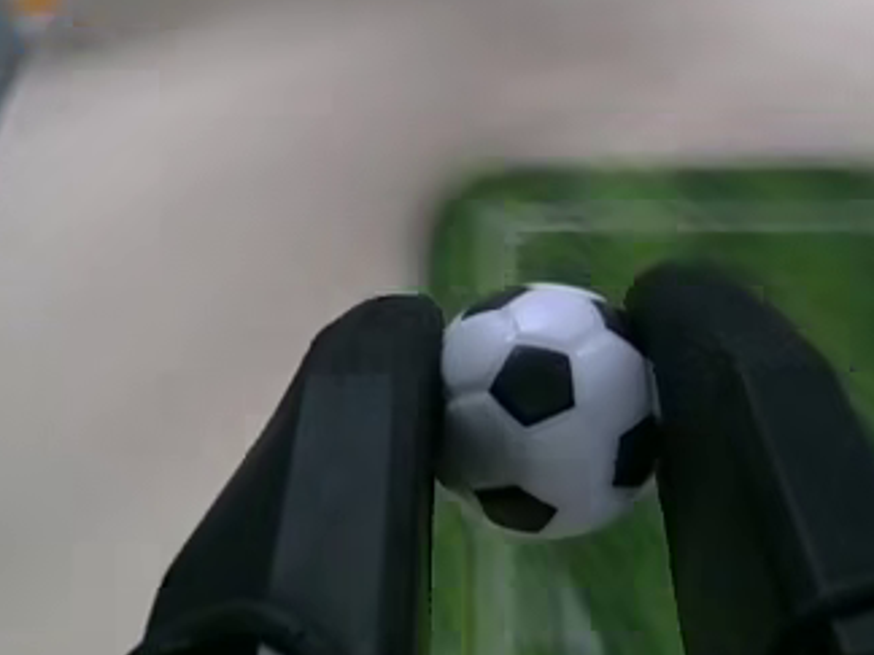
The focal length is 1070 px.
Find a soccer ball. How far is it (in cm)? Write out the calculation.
Position in the image: (548, 402)
Opposite edges: (546, 537), (553, 287)
Span in pixels = √((553 − 546)² + (537 − 287)²) = 250 px
Actual span ≈ 2.1 cm
Distance = focal length × actual span ÷ span in pixels = 1070 × 2.1 ÷ 250 = 9.0 cm
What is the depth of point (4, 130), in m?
0.22
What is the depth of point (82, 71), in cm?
23.0
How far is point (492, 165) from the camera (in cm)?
20.4
